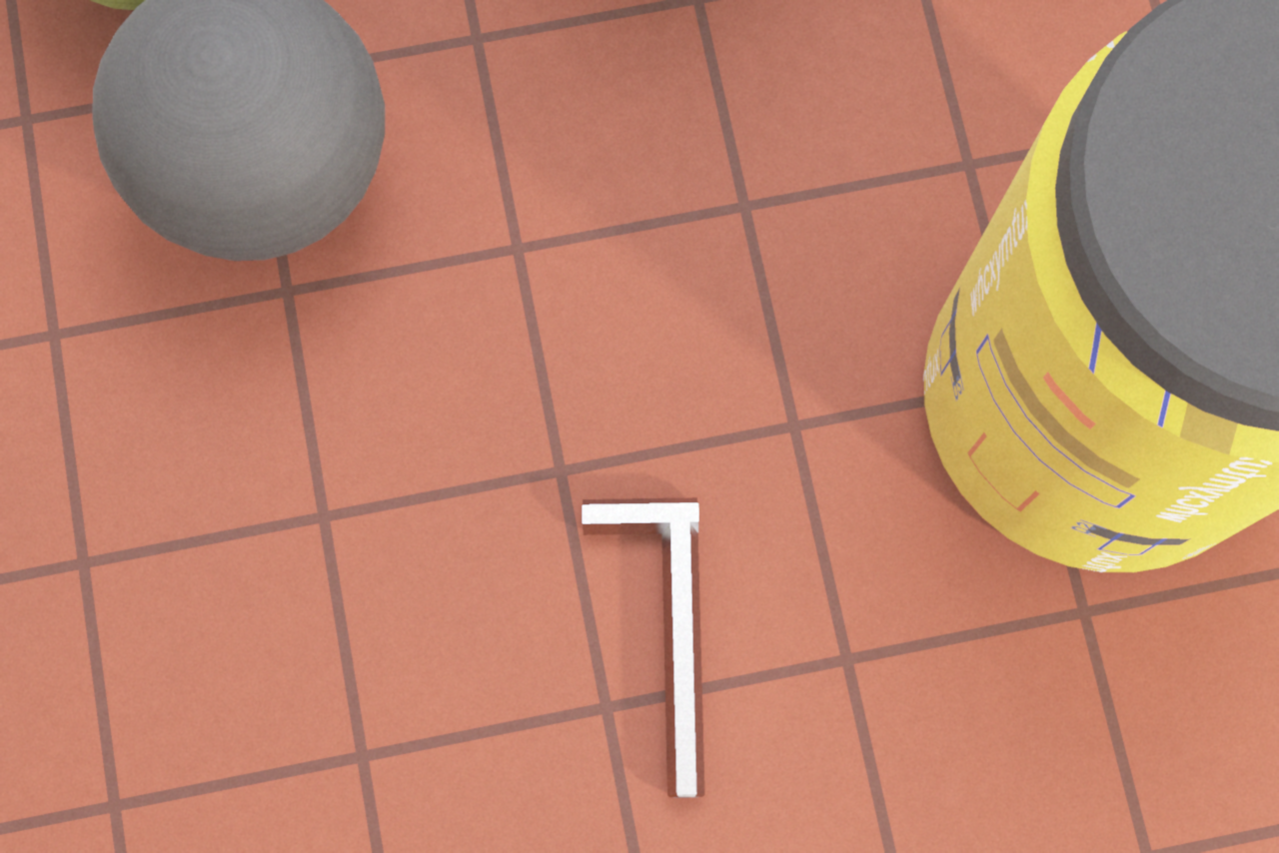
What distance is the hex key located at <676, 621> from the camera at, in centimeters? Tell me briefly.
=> I'd estimate 42.7 cm.
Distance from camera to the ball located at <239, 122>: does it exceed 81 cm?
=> No.
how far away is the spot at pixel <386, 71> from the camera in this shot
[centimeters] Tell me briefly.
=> The spot at pixel <386, 71> sits about 46.8 cm away.
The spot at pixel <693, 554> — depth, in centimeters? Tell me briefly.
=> Its depth is about 43.2 cm.
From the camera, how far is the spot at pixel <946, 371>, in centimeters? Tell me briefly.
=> Depth: 41.1 cm.
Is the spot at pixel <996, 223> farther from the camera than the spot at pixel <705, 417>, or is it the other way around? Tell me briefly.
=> The spot at pixel <705, 417> lies farther out.
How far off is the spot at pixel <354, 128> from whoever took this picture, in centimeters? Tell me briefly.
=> It's 41.3 cm away.
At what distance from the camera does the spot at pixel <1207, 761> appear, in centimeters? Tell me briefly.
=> 42.8 cm or so.
